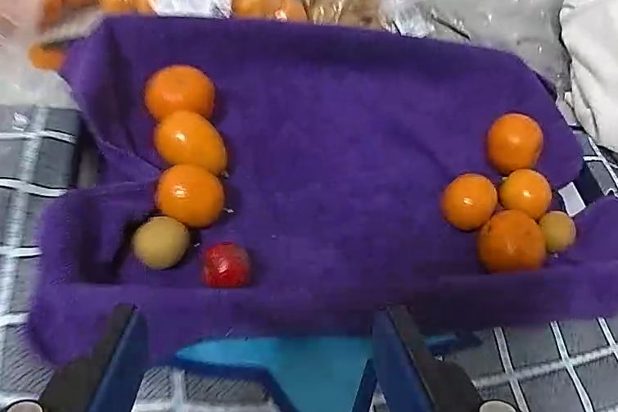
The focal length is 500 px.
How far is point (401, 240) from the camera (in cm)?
27.3
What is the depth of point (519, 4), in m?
0.438
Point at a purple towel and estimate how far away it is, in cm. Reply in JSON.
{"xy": [335, 111], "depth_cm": 33.5}
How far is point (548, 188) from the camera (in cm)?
28.2
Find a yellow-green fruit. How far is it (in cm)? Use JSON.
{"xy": [160, 242], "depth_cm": 22.8}
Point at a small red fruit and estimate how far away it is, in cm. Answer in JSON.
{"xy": [226, 264], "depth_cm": 22.8}
